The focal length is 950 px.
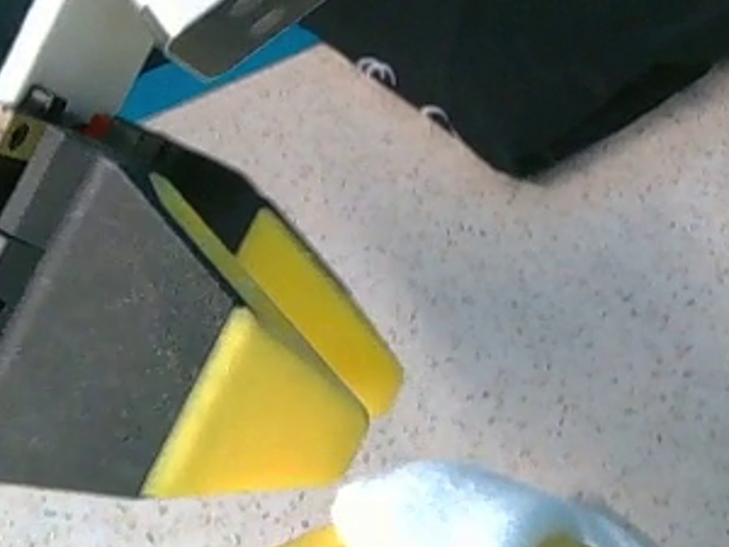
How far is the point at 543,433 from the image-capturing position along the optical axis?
40.0 centimetres

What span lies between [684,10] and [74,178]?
455 mm

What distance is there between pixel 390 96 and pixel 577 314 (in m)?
0.219

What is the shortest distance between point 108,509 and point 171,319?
30.4 centimetres

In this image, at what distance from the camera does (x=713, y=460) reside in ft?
1.219

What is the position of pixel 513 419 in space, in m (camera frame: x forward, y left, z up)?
(0.410, -0.064, -0.062)

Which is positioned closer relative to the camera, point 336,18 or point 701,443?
point 701,443

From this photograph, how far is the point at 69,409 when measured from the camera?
157mm

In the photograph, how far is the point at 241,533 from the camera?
407mm

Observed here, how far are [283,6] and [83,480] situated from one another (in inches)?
4.69

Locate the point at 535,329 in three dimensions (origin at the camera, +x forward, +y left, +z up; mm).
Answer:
(439, -79, -25)

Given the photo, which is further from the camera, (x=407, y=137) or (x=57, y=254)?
(x=407, y=137)

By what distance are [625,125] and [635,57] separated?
3.8cm

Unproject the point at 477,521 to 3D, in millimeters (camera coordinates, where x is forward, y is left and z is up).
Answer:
(82, -10, -21)

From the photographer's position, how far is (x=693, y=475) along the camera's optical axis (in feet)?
1.211

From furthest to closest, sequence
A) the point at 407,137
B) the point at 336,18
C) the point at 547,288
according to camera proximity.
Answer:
the point at 336,18, the point at 407,137, the point at 547,288

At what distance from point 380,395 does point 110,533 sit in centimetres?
21.5

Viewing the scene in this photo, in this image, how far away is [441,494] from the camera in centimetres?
8.6

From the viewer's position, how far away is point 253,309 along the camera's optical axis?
15.8 cm

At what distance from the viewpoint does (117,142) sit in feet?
0.701

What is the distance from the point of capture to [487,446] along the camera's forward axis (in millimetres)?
404

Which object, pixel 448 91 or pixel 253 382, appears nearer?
pixel 253 382

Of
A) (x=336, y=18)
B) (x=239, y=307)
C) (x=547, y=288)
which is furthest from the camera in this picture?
(x=336, y=18)
